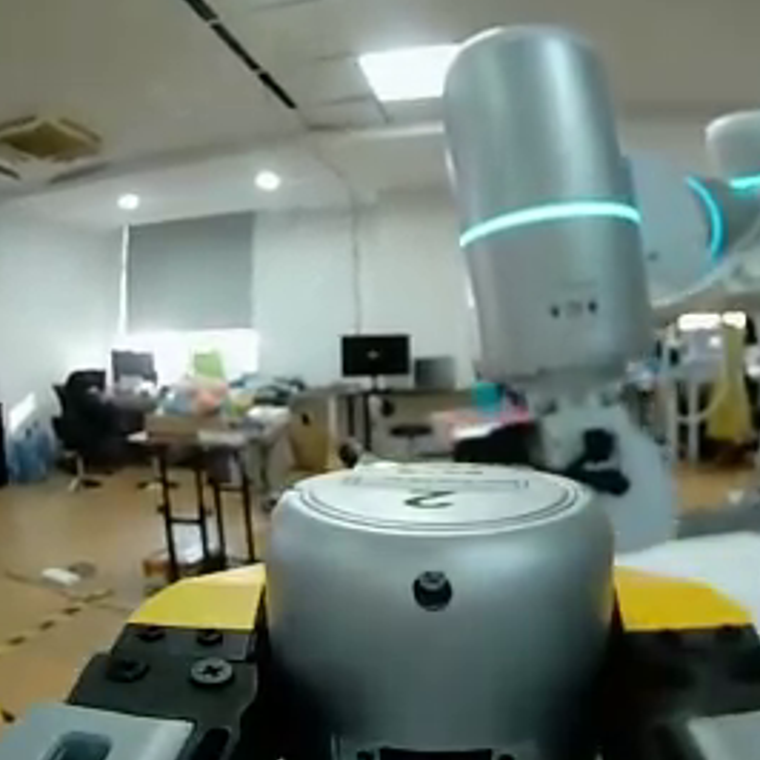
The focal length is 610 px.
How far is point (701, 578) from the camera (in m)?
0.564
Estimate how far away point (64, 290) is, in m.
4.954
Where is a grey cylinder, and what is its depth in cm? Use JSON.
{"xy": [541, 184], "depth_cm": 29.3}
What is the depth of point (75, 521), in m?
3.156
